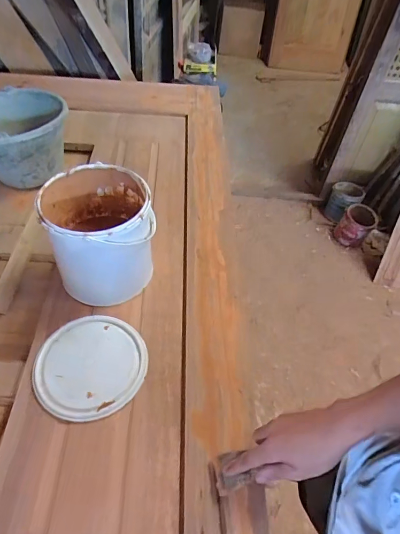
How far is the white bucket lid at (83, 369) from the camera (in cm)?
58.3
